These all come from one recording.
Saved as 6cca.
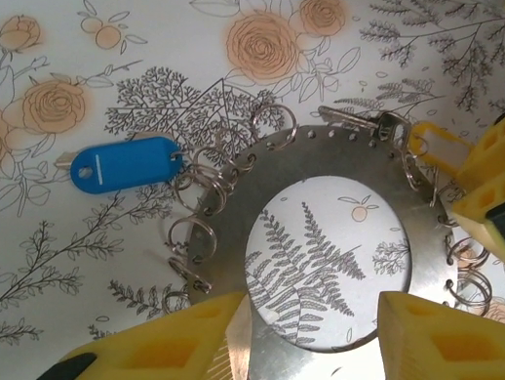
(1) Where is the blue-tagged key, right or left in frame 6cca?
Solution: Left.
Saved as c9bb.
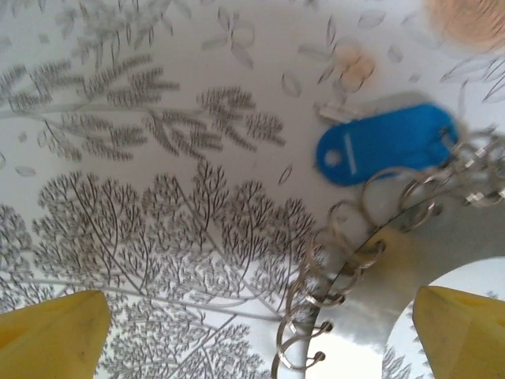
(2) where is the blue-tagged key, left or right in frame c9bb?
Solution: Right.
